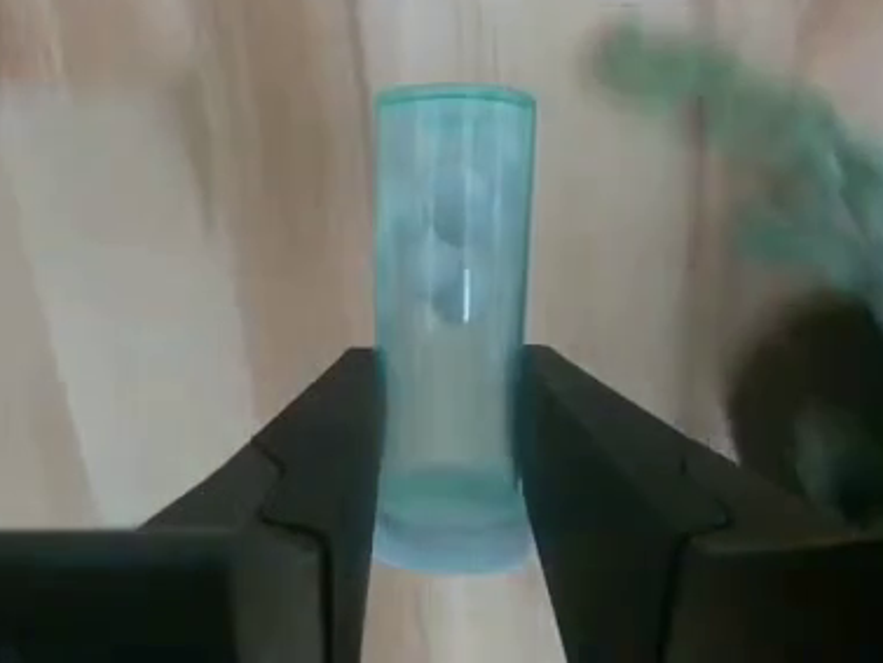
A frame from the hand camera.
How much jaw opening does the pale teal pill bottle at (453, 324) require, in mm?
Roughly 19 mm

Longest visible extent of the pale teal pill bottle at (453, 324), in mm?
Roughly 63 mm

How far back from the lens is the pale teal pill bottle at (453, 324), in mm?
Roughly 97 mm

